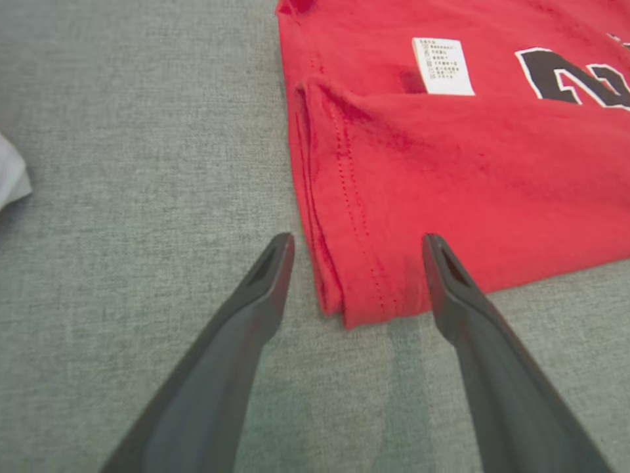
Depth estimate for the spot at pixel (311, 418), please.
Roughly 4.1 inches
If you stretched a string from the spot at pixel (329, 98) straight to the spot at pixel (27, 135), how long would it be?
Roughly 4.5 inches
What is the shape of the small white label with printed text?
Roughly rectangular
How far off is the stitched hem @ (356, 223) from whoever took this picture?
Roughly 4.6 inches
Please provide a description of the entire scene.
A red garment with black and white lettering or numbering and a small white printed label lies partly folded on a grey-green woven surface. Two dark gripper fingers extend from the bottom of the view towards the folded corner of the fabric. Part of a white object is visible at the left edge.
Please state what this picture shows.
The picture shows a folded red garment lying on a grey-green fabric surface, with two dark gripper fingers in the foreground.
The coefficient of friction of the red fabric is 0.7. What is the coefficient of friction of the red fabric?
0.7
